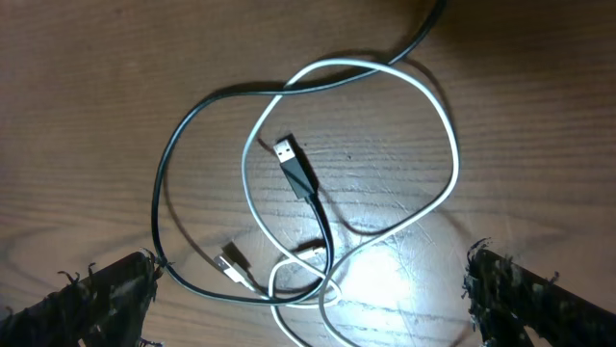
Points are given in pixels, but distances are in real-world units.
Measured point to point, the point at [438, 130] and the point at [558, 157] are 0.063 m apart.
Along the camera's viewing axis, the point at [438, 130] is 0.179 m out.
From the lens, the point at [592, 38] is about 0.150 m away.
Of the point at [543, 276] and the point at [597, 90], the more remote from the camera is the point at [543, 276].
